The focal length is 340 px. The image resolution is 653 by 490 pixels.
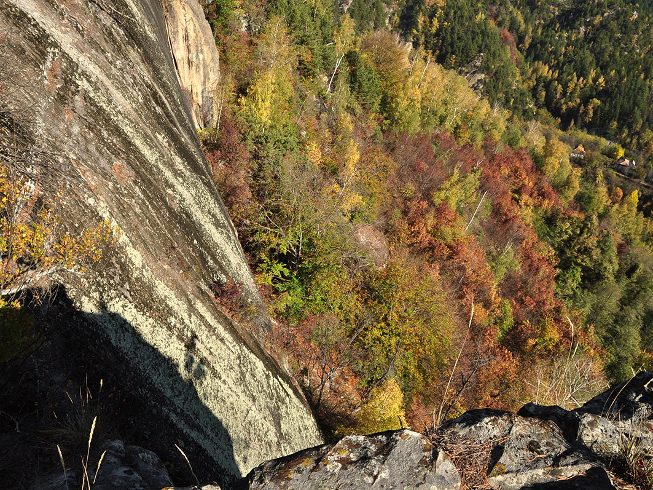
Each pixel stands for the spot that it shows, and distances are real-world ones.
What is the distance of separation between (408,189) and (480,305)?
45.3 ft

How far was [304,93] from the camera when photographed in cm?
2948

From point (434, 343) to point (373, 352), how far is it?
5.41 metres

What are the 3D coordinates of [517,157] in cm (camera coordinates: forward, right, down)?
(6593, 3673, -1691)

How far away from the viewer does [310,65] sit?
30812 mm

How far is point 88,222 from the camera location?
22.3 feet

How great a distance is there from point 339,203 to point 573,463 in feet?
60.9

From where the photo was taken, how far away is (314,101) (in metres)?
30.5

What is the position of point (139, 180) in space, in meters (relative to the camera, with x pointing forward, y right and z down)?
(8.38, -4.62, -1.60)

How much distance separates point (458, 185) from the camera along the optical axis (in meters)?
40.1

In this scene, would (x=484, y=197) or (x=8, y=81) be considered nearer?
(x=8, y=81)

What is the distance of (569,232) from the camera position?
52752 mm

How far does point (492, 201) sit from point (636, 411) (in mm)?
52736

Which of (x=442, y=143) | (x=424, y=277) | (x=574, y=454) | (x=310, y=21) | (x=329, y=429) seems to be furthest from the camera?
(x=442, y=143)

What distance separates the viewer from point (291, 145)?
2212cm

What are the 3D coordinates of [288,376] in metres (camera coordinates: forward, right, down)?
(12.39, -1.39, 4.78)

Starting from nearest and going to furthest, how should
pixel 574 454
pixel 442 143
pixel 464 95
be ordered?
pixel 574 454 < pixel 442 143 < pixel 464 95

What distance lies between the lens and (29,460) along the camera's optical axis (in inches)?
151

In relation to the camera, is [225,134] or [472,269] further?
[472,269]

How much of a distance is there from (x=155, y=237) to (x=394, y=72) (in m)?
45.5

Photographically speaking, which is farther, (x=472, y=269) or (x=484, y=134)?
(x=484, y=134)

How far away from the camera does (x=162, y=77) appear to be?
10.6 meters

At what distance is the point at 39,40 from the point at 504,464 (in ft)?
34.5
